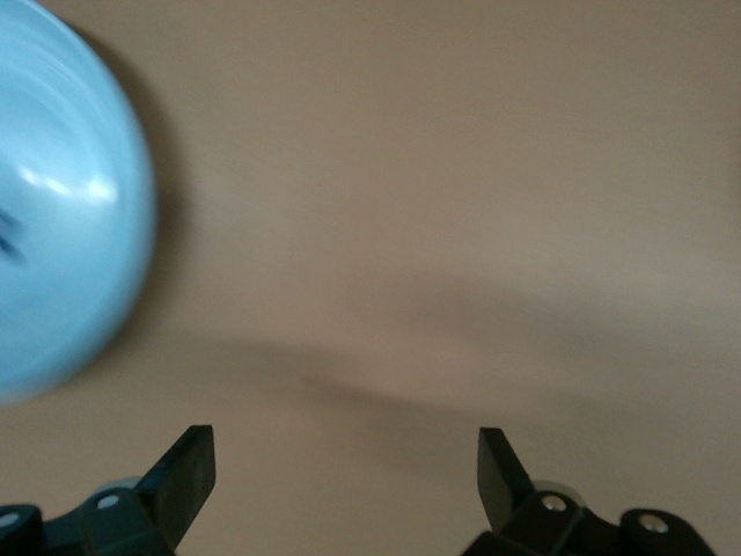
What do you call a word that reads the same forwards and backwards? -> A palindrome
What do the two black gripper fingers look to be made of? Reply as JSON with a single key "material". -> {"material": "plastic or painted metal"}
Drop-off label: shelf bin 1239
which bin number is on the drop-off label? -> Bin 1239
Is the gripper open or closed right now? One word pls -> Open
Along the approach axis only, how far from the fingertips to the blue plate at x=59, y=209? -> 6.6 centimetres
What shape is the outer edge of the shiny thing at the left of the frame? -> Its visible edge is a smooth round curve.
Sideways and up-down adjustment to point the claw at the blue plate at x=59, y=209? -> 14.7 centimetres to the left / 9.4 centimetres up
